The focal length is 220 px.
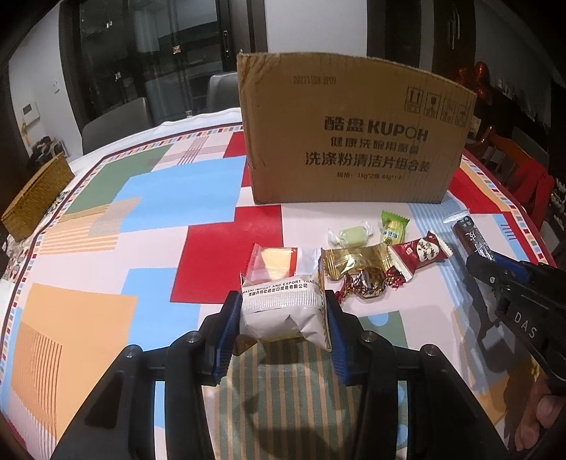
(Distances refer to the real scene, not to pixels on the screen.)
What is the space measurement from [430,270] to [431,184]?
99 mm

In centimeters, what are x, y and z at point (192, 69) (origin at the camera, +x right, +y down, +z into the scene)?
(-127.8, -249.4, 224.4)

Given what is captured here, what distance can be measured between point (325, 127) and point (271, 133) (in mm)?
44

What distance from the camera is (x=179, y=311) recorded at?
15.0 centimetres

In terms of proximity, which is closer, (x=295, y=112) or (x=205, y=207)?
(x=295, y=112)

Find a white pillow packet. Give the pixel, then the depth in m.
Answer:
[283, 308], 0.097 m

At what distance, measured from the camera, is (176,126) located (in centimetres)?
48.9

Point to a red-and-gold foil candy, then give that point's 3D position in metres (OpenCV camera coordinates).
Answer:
(370,285), at (0.063, 0.031, 0.141)

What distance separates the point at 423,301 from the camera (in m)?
0.143

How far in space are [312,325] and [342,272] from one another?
0.078 m

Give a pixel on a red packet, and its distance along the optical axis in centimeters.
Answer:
[419,257], 15.2 centimeters

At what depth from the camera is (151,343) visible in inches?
5.17

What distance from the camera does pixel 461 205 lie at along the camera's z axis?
214 millimetres

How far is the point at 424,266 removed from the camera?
0.164 meters

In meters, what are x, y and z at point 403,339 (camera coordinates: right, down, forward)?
(0.087, 0.070, 0.126)

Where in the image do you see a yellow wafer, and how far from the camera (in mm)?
(276,262), 167 mm

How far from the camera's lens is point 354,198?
213 millimetres

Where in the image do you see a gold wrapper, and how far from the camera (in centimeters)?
[354,262], 16.2 centimeters

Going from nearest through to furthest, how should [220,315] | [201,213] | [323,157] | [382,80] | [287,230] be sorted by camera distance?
[220,315], [382,80], [323,157], [287,230], [201,213]

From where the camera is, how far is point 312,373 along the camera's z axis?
0.119 meters

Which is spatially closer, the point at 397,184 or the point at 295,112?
the point at 295,112

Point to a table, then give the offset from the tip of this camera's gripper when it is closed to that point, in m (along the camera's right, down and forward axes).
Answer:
(149, 198), offset (-0.179, -0.092, 0.124)

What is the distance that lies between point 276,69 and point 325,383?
0.215 m
